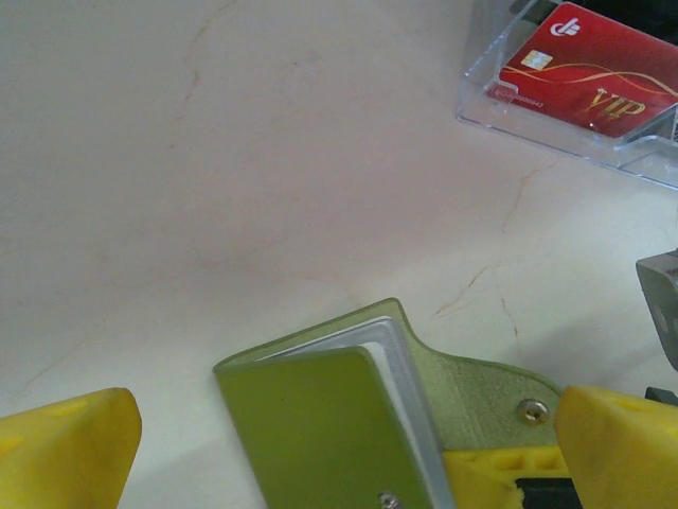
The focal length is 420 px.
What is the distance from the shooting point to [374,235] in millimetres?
191

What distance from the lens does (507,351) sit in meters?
0.20

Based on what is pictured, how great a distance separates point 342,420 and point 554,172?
16.9cm

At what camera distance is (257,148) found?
18.0 cm

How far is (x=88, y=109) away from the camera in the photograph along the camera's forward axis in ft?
0.54

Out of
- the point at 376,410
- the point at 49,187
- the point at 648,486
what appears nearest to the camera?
the point at 648,486

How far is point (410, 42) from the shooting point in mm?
199

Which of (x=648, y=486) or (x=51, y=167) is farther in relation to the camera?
(x=51, y=167)

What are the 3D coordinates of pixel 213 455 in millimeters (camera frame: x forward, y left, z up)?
(169, 52, -82)

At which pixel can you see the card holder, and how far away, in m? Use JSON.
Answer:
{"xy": [318, 429], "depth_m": 0.138}

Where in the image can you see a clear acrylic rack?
(498, 101)

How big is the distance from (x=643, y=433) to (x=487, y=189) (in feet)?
0.50

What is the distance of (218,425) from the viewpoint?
0.17m

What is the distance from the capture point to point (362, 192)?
0.19 m

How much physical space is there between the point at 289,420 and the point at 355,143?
4.72 inches

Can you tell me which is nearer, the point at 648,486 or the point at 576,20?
the point at 648,486

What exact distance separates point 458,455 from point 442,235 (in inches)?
3.74

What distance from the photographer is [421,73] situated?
0.20 metres

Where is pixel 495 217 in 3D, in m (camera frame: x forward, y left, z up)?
(0.206, -0.077, 0.018)
